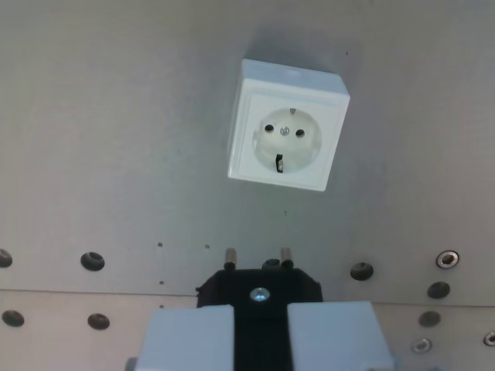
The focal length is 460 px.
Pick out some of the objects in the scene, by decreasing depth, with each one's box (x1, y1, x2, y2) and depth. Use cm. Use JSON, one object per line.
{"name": "metal screw", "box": [411, 338, 432, 354], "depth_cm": 39.9}
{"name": "metal screw", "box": [436, 250, 459, 269], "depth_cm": 36.1}
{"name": "white power socket", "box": [228, 60, 350, 191], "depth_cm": 27.7}

